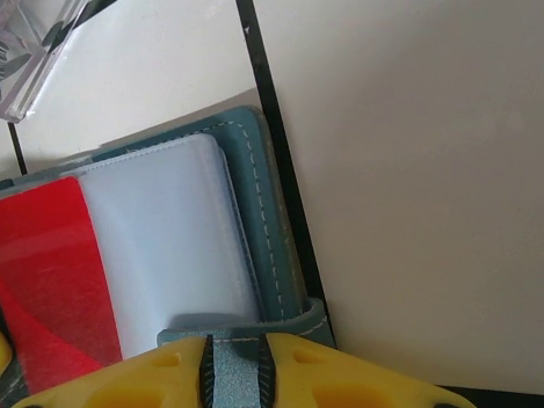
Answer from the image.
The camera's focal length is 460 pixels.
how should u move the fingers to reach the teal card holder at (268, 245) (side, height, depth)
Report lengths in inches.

0.3 inches to the right, 0.8 inches up and 0.4 inches forward from the fingertips.

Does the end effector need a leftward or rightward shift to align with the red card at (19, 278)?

That's left.

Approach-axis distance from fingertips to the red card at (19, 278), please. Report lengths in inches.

Close to 1.6 inches.

